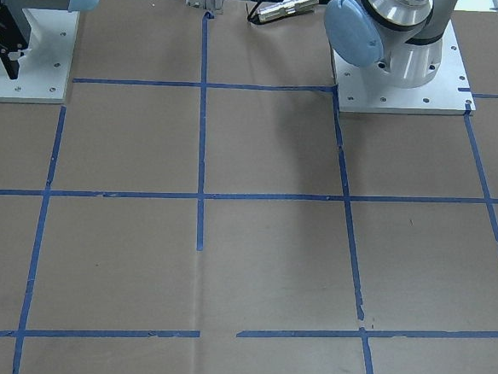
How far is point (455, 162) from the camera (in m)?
1.036
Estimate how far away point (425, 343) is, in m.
0.862
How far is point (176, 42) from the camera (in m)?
1.147
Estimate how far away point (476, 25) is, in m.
1.213
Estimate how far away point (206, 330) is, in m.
0.858
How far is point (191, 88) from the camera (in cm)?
108.8
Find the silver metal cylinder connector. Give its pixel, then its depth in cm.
(304, 3), 119.4 cm
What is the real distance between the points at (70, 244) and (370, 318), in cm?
46.7
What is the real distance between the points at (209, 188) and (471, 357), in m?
0.478
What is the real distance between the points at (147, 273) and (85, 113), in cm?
33.7
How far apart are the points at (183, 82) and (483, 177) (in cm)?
55.9
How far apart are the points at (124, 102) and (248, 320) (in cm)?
46.6
